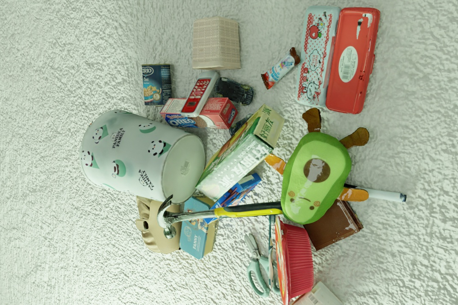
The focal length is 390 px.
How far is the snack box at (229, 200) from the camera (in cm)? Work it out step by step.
Opposite edges: (206, 221), (258, 174)
Physical size ≈ 17.3 cm
Apparent size = sqrt((258 - 206)^2 + (221 - 174)^2) = 70 px
Depth = focal length * physical size / apparent size = 390 * 17.3 / 70 = 96.4 cm
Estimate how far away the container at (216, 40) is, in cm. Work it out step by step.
Opposite edges: (216, 16), (216, 69)
Physical size ≈ 12.3 cm
Apparent size = 69 - 16 = 53 px
Depth = focal length * physical size / apparent size = 390 * 12.3 / 53 = 90.5 cm
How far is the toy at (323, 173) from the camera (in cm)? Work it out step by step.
Opposite edges: (313, 107), (313, 222)
Physical size ≈ 23.5 cm
Apparent size = 222 - 107 = 115 px
Depth = focal length * physical size / apparent size = 390 * 23.5 / 115 = 79.7 cm
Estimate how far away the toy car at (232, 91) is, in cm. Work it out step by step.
Opposite edges: (216, 83), (253, 97)
Physical size ≈ 9.5 cm
Apparent size = sqrt((253 - 216)^2 + (97 - 83)^2) = 40 px
Depth = focal length * physical size / apparent size = 390 * 9.5 / 40 = 92.6 cm
